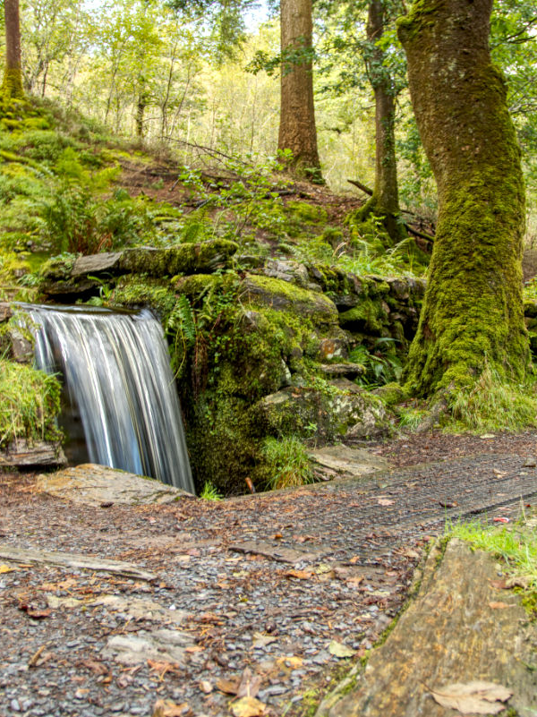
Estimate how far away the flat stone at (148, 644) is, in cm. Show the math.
Endpoints: (103, 648), (195, 648)
True span ~ 26.7 cm
Span in the image = 195 - 103 = 92 px
Focal length ~ 600 px
Distance from the camera = focal length * true span / span in the image = 600 * 26.7 / 92 = 174.1 cm
